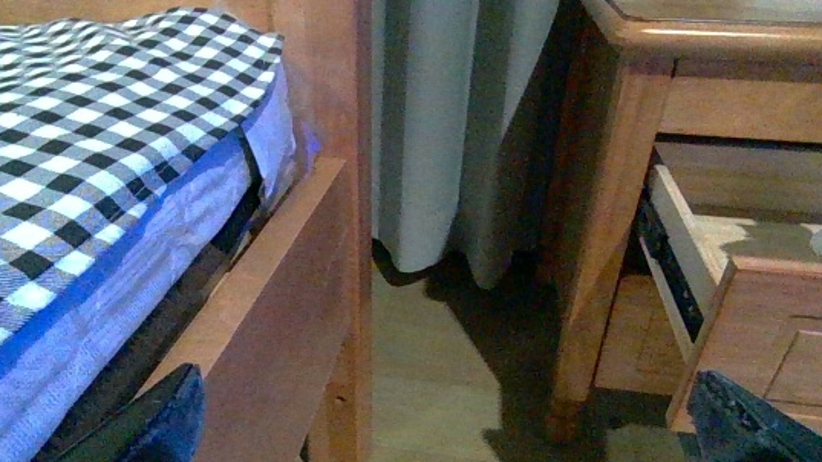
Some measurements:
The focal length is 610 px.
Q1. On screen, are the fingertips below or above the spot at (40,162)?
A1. Below

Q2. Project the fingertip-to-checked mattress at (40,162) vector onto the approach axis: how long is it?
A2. About 144 mm

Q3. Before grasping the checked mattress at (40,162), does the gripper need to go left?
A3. Yes

